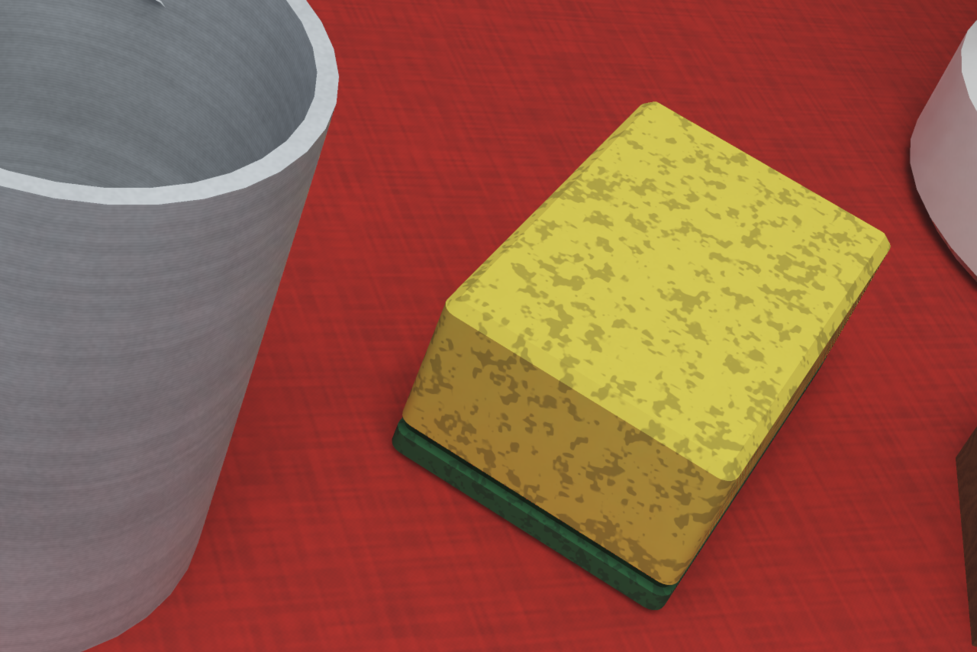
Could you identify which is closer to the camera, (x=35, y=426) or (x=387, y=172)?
(x=35, y=426)

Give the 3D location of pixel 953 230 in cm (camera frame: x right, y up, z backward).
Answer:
(10.5, 2.1, -43.6)

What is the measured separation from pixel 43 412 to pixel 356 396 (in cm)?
10.5

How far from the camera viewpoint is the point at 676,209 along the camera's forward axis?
35.8 cm

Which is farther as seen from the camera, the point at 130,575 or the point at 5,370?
the point at 130,575

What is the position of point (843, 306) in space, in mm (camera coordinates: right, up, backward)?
(65, 4, -353)

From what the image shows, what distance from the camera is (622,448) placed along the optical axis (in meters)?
0.32

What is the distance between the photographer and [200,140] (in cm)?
29.5

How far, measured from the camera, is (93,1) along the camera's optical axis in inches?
11.30

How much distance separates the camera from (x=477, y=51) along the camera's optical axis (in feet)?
1.46

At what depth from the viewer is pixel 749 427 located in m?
0.32

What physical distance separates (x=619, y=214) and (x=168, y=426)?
11.5cm

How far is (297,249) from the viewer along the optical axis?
1.229 feet

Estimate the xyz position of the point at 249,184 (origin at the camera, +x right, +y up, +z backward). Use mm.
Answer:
(-29, 17, -239)

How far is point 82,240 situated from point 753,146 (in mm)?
246

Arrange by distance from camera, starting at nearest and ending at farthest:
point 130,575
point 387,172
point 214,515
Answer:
point 130,575 → point 214,515 → point 387,172

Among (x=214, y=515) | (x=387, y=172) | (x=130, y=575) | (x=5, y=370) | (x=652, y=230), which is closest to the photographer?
(x=5, y=370)

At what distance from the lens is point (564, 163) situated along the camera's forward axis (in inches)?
16.62

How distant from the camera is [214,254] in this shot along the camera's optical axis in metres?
0.24

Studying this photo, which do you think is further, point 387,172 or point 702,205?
point 387,172

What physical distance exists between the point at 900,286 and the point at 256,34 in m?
0.20

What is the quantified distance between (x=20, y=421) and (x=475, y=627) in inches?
3.83
